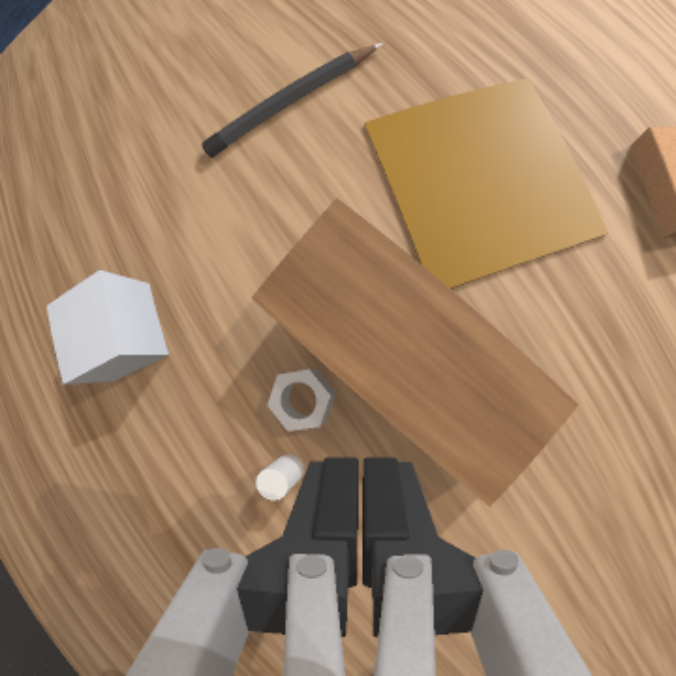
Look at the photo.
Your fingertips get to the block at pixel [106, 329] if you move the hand 11.5 cm to the left, 2.0 cm up and 7.6 cm forward.
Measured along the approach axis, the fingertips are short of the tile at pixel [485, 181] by 11.3 cm.
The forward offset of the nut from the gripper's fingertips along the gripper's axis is 9.1 cm.
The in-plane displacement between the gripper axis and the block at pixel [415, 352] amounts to 1.9 cm to the right and 1.6 cm up.
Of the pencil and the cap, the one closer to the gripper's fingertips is the cap.
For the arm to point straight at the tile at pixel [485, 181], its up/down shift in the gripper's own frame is 8.5 cm up.
